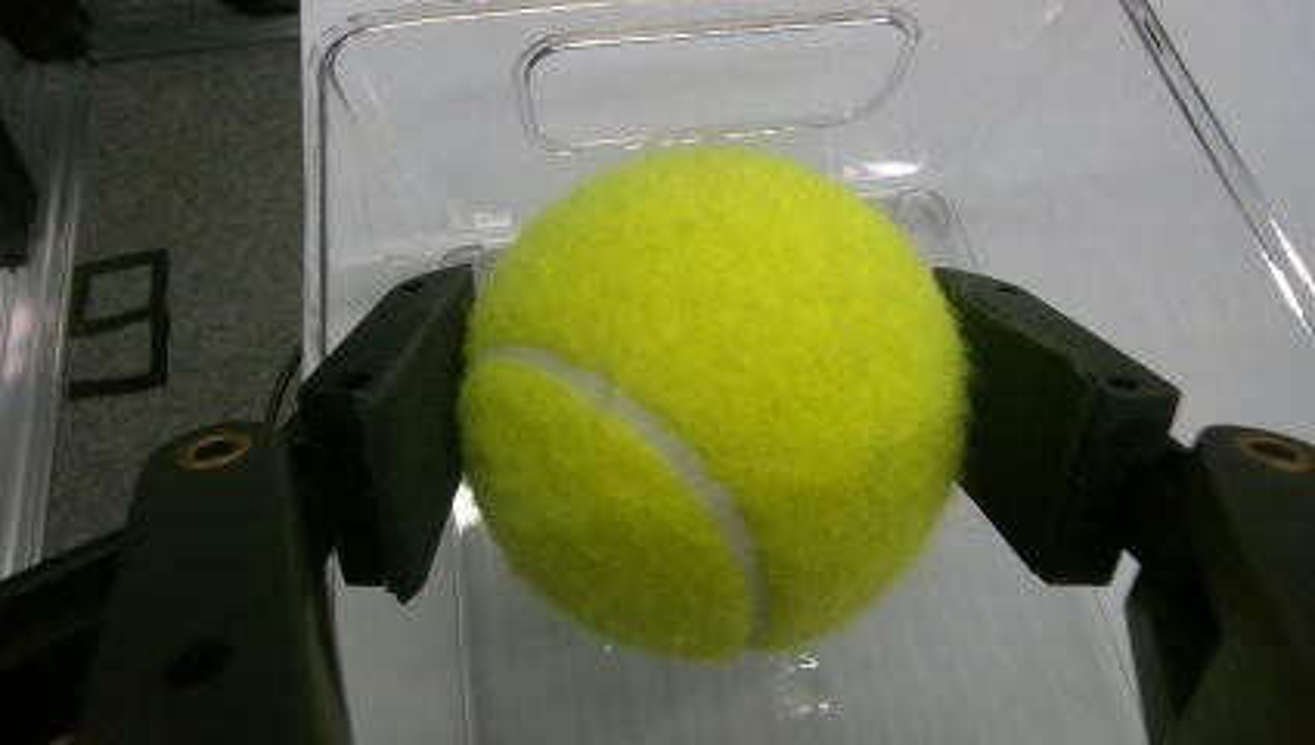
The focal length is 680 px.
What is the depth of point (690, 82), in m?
0.214
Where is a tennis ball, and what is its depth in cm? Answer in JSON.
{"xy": [714, 398], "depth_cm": 7.4}
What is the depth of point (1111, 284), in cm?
19.4
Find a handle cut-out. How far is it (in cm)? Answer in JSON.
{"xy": [714, 79], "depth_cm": 21.4}
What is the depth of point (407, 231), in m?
0.191
